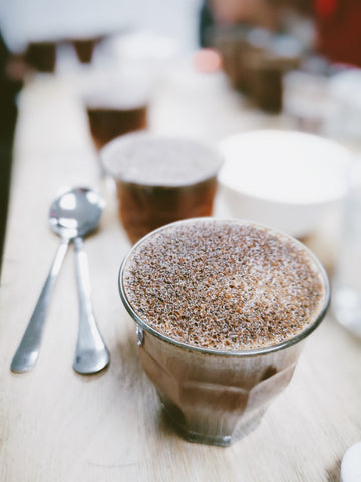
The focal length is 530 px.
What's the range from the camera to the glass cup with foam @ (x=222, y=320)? 22.5 cm
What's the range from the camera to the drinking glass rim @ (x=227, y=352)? 20.6 cm
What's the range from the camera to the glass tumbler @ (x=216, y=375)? 21.9 cm
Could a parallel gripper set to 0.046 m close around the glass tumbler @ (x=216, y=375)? no
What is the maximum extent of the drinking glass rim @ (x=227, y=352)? 8.5 cm
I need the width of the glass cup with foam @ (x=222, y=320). 8.4 cm
